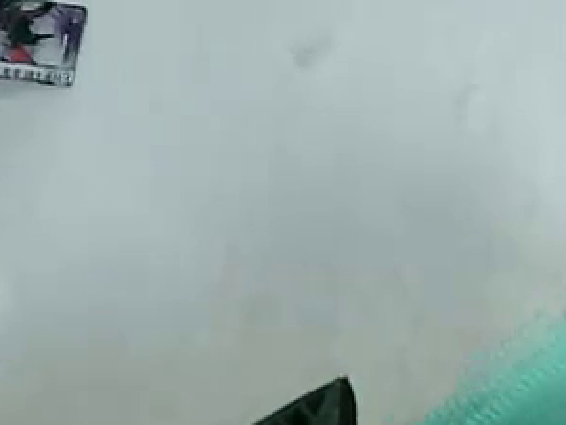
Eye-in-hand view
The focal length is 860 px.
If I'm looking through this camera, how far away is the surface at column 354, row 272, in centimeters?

36.7cm

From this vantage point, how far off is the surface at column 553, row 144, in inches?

14.1in

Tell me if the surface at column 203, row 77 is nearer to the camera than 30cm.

No

